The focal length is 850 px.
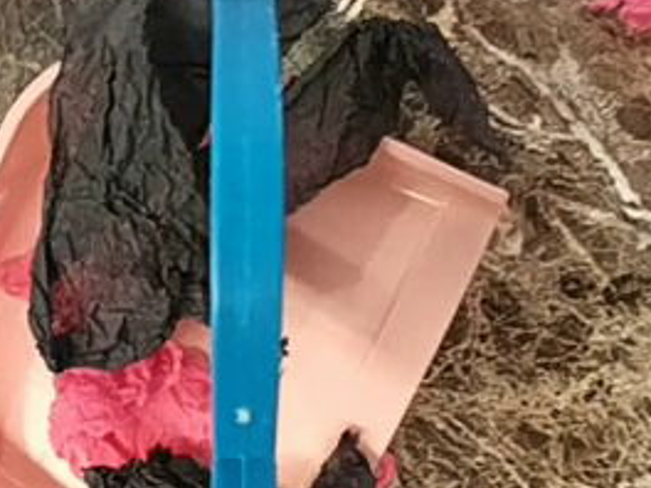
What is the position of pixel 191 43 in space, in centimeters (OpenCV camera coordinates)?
(-2.3, -3.5, 14.2)

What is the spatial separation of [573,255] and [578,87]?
0.063m

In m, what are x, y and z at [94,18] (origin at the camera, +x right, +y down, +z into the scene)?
(-0.042, -0.041, 0.147)

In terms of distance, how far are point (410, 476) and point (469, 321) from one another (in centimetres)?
6.0

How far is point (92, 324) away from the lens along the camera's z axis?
0.156m

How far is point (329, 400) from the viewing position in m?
0.226

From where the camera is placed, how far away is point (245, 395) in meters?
0.092

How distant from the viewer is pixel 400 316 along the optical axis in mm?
223

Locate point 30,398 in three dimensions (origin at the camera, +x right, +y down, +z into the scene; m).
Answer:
(-0.081, 0.044, 0.223)

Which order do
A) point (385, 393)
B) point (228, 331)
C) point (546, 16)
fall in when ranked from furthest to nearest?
point (546, 16) > point (385, 393) > point (228, 331)

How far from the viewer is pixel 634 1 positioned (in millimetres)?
295

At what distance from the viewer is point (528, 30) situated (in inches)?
12.40

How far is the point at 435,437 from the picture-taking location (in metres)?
0.300

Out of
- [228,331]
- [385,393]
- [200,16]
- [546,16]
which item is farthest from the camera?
[546,16]

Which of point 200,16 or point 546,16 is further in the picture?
point 546,16

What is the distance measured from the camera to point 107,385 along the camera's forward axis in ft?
0.690

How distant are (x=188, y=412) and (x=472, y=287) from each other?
0.427ft

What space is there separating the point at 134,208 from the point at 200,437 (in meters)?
0.086

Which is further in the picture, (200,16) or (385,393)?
(385,393)

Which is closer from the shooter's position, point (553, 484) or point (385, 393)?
point (385, 393)

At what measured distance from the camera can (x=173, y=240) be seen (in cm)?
15.0

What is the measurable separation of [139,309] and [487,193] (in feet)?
0.321

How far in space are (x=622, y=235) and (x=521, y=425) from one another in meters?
0.077
